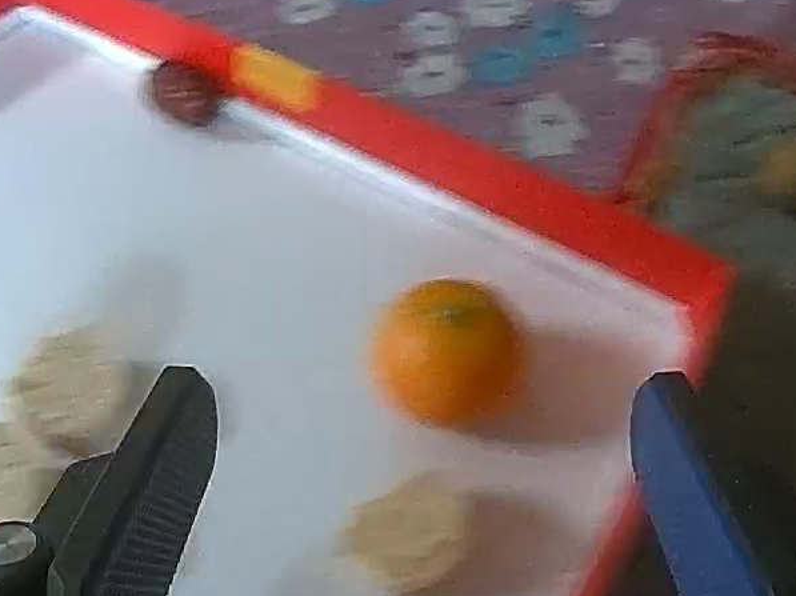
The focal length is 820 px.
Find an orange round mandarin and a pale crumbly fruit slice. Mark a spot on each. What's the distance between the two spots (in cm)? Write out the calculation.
Orange round mandarin: at (448, 340), depth ~ 17.2 cm
Pale crumbly fruit slice: at (404, 539), depth ~ 15.3 cm
Difference across the image ~ 3.9 cm
Depth difference = 17.2 - 15.3 = 1.9 cm
Total distance = sqrt(difference across the image**2 + depth difference**2) = sqrt(3.9**2 + 1.9**2) = 4.3 cm
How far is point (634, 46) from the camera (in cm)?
29.1
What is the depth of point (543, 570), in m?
0.17
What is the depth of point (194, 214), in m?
0.23
